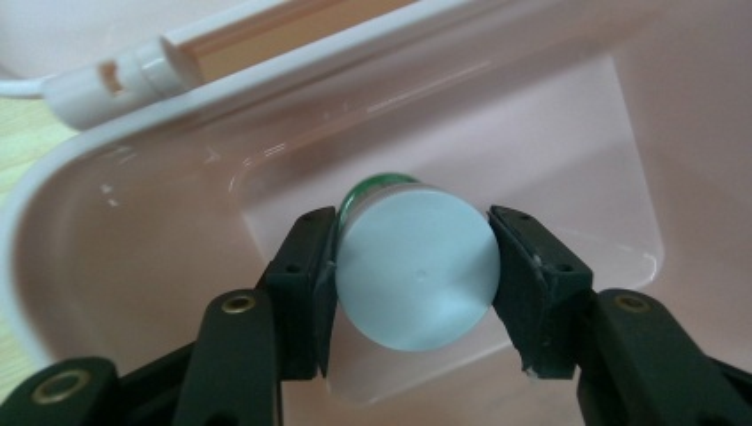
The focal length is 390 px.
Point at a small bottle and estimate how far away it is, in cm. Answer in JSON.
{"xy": [419, 265], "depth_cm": 9.1}
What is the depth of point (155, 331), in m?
0.097
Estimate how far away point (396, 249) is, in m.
0.090
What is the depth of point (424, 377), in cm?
21.3
